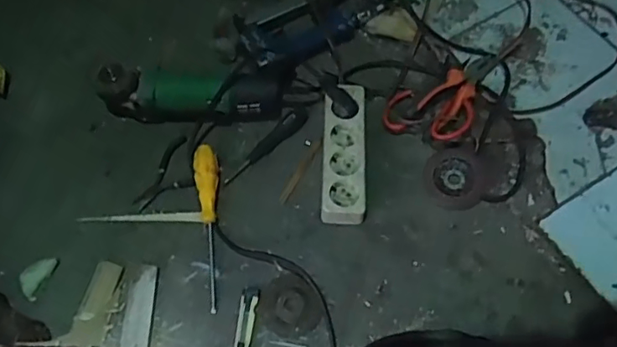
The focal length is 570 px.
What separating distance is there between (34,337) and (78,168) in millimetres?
251

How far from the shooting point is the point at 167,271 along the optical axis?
726mm

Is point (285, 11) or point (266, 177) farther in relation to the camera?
point (285, 11)

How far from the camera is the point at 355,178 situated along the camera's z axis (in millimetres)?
758

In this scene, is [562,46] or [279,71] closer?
[279,71]

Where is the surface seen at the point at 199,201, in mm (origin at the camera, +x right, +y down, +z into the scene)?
(-145, 38, 760)

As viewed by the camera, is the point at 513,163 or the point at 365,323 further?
the point at 513,163

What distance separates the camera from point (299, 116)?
836 millimetres

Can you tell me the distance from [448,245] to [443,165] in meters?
0.12

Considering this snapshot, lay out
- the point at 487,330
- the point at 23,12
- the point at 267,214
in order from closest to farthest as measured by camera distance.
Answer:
the point at 487,330 → the point at 267,214 → the point at 23,12

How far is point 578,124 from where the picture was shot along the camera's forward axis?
83.3 cm

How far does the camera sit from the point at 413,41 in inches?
35.24

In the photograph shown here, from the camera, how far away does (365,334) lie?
69.3cm

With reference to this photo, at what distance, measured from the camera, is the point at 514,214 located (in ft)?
2.53

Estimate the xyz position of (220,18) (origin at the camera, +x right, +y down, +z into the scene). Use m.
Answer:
(-0.139, -0.245, 0.893)

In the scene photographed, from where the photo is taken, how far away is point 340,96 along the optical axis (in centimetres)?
79.7

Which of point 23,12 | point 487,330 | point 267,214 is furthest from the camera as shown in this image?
point 23,12

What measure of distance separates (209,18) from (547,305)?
2.091ft

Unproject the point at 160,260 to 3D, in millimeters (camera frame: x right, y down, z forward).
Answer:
(-191, 112, 733)

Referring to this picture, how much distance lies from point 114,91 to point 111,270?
0.785 feet

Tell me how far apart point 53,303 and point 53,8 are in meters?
0.49

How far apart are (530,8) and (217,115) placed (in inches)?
21.20

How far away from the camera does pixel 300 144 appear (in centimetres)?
81.0
